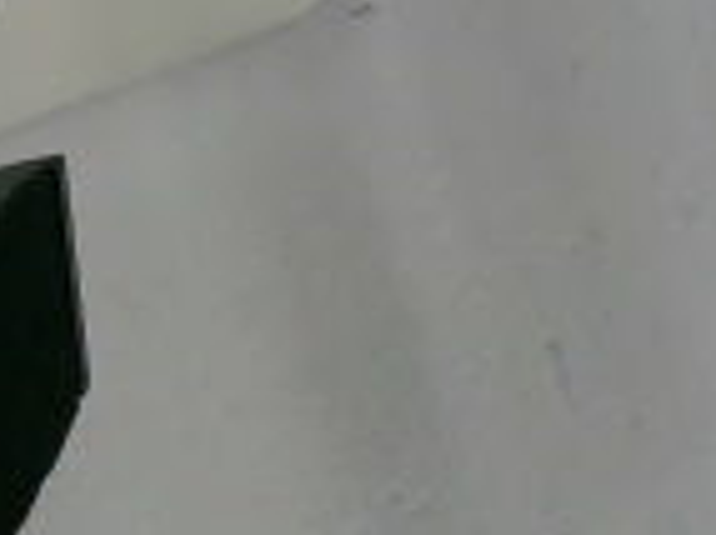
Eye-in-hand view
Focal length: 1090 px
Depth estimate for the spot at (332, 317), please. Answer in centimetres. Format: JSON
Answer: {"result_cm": 22.9}
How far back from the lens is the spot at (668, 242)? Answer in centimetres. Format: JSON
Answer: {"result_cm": 23.8}
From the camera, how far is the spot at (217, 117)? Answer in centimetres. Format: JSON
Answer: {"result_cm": 21.9}
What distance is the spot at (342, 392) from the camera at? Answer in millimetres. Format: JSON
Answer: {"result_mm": 232}
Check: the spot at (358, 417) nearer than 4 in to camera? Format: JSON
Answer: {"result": false}
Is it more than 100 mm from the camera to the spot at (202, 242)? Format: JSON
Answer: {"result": true}
